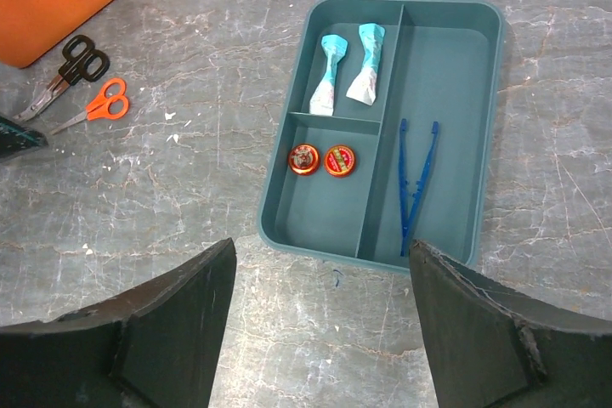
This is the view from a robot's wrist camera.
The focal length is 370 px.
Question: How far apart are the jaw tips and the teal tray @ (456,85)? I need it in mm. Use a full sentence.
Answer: The Euclidean distance from the gripper fingertips to the teal tray @ (456,85) is 213 mm.

